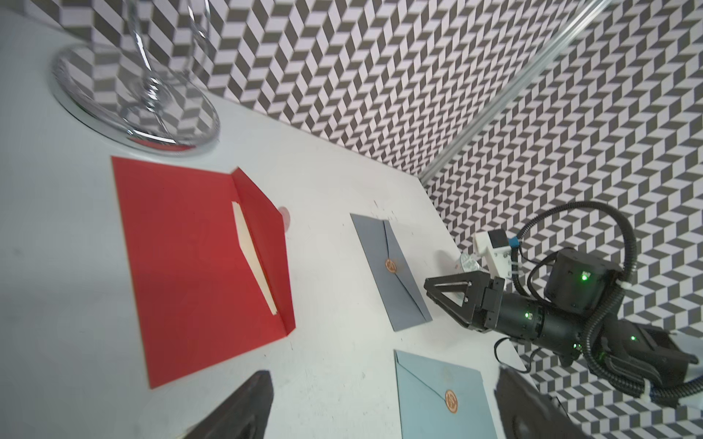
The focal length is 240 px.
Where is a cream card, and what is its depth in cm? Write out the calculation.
Pixel: (251, 255)
Edge pixels: (232, 203), (270, 311)
Size in pixels = √((270 - 232)² + (311 - 203)²) = 114 px
Physical size ≈ 14.6 cm
Depth = focal length · physical size / size in pixels = 240 · 14.6 / 114 = 30.7 cm
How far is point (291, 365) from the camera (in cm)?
26.7
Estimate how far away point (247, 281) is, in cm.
28.5
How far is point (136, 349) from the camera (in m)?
0.198
